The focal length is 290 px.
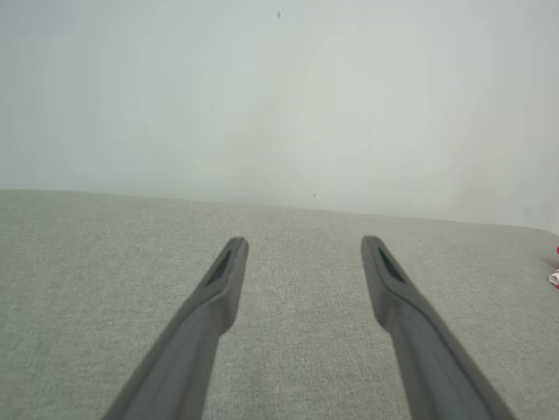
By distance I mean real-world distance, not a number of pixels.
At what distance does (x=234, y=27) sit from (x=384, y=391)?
1.691 feet

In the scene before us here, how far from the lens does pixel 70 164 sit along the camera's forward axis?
21.01 inches

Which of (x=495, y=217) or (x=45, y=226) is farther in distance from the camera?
(x=495, y=217)

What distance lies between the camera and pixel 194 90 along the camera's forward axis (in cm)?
49.9

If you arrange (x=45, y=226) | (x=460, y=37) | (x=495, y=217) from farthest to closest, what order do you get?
(x=495, y=217), (x=460, y=37), (x=45, y=226)

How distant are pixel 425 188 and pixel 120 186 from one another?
70.3 cm

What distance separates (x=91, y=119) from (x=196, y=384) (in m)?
0.561

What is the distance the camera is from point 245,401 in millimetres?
165

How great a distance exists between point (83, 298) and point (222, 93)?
1.322ft

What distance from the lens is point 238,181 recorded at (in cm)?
60.9

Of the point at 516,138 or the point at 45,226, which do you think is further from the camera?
the point at 516,138

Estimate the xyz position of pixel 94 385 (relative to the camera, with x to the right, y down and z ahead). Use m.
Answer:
(-0.104, 0.098, 0.164)

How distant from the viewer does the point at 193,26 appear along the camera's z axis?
44.7 cm

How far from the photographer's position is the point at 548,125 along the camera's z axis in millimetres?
688

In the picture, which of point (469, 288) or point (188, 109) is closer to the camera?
point (469, 288)

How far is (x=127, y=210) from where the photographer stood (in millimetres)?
316

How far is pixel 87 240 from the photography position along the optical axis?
0.867 feet

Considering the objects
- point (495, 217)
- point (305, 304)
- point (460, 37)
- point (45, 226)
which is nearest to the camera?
point (305, 304)

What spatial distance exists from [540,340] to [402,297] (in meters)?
0.275

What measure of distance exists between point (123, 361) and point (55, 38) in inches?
19.45

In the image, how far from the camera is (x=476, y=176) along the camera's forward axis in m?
0.733

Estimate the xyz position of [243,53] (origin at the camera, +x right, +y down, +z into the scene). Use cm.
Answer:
(-6.2, -26.5, 48.0)

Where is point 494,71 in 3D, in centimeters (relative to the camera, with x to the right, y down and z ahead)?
(46.9, -30.3, 58.0)
